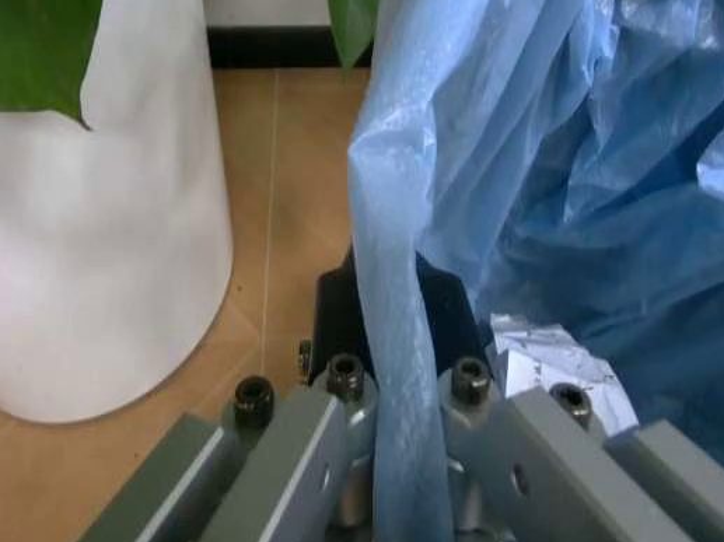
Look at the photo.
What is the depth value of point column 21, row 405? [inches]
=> 18.2 in
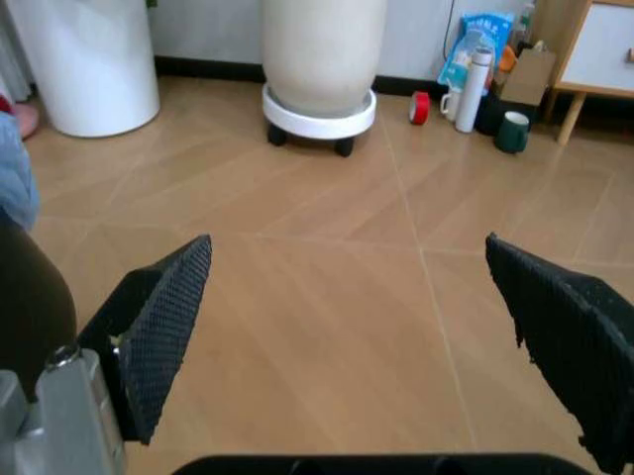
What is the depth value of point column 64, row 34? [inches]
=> 34.9 in
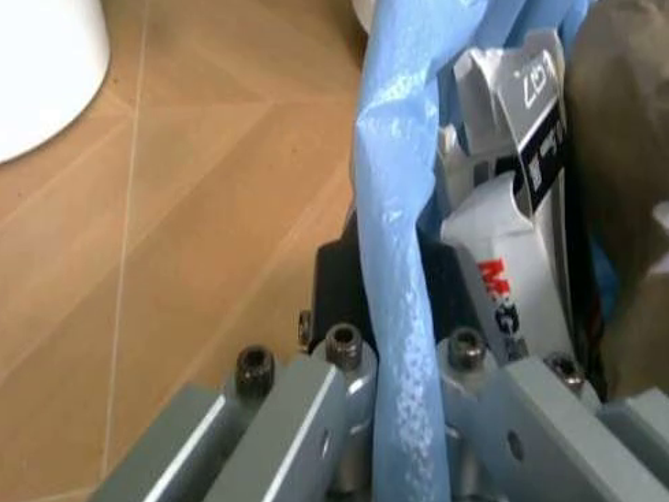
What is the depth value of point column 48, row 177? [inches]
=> 23.4 in
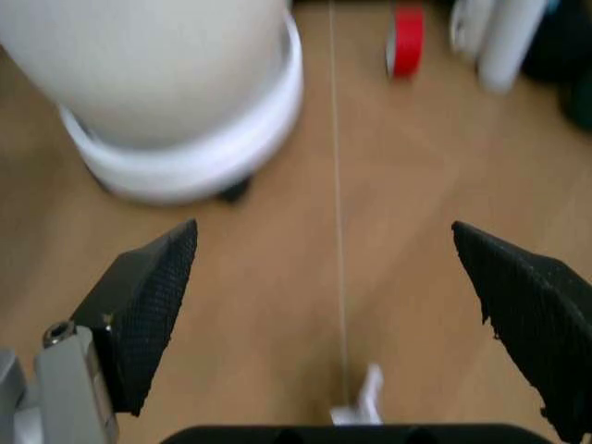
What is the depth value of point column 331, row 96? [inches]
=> 24.5 in
